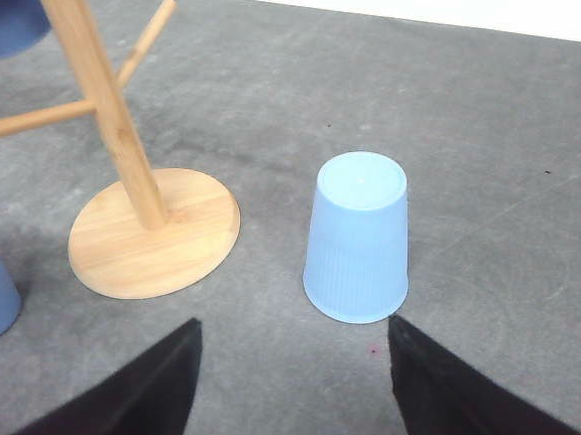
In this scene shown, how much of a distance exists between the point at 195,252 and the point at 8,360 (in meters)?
0.155

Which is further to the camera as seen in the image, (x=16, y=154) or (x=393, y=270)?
(x=16, y=154)

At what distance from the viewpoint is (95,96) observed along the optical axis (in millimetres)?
298

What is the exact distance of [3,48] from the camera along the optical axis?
0.975ft

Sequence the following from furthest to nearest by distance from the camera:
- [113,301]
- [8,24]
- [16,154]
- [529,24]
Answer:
[529,24], [16,154], [113,301], [8,24]

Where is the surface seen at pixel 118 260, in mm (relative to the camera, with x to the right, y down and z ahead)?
(-143, 36, 380)

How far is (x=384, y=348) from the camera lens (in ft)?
1.065

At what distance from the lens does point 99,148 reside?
1.662 ft

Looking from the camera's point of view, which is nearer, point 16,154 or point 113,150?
point 113,150

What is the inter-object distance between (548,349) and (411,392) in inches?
10.48

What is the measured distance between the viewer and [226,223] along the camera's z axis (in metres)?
0.403

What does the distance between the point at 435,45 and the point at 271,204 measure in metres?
0.363

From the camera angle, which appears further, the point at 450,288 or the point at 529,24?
the point at 529,24

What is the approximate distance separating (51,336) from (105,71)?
0.659 feet

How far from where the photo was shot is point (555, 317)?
333mm

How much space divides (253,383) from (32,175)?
0.335 meters

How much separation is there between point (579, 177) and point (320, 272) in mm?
285

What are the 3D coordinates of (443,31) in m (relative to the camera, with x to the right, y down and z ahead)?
(0.215, -0.262, 0.648)

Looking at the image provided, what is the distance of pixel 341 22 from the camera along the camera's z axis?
0.688 m

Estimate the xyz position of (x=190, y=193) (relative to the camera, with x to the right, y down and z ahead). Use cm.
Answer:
(-9.4, -2.2, 42.8)

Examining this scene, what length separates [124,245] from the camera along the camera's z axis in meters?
0.389

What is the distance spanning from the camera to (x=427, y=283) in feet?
1.182

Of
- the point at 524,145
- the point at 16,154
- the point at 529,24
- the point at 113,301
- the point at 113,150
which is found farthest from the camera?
the point at 529,24
